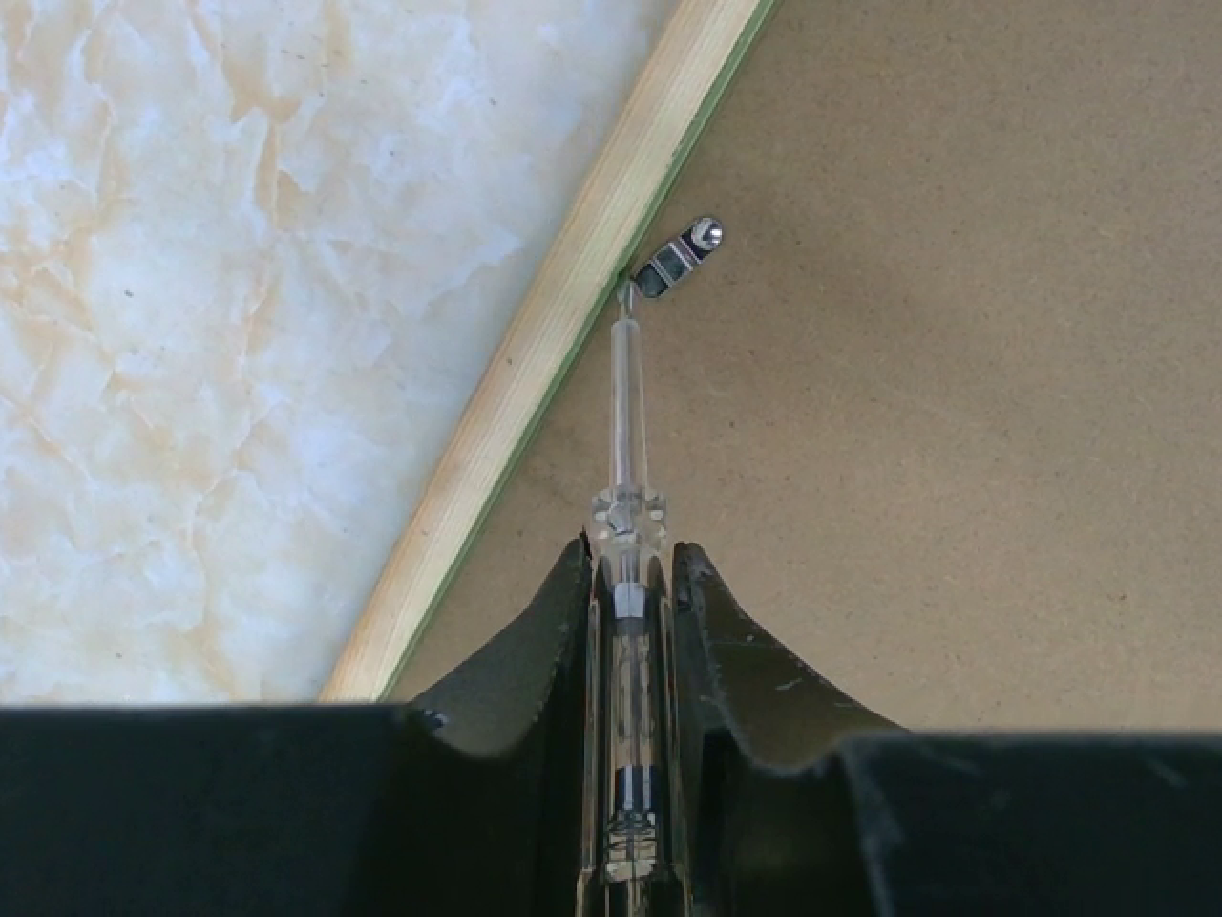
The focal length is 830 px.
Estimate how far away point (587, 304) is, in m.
0.189
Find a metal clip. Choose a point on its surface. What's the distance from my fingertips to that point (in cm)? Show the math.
Where the fingertips would meet: at (639, 565), depth ≈ 14.9 cm
Metal clip: at (684, 253), depth ≈ 18.1 cm
Forward = object depth - fingertip depth = 18.1 - 14.9 = 3.2 cm
Right of the fingertips ≈ 1.0 cm
Down from the fingertips ≈ -6.4 cm
Straight-line distance = sqrt(forward^2 + right^2 + down^2) = sqrt(3.2^2 + 1.0^2 + (-6.4)^2) = 7.2 cm
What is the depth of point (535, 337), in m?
0.193
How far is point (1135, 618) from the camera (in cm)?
18.1
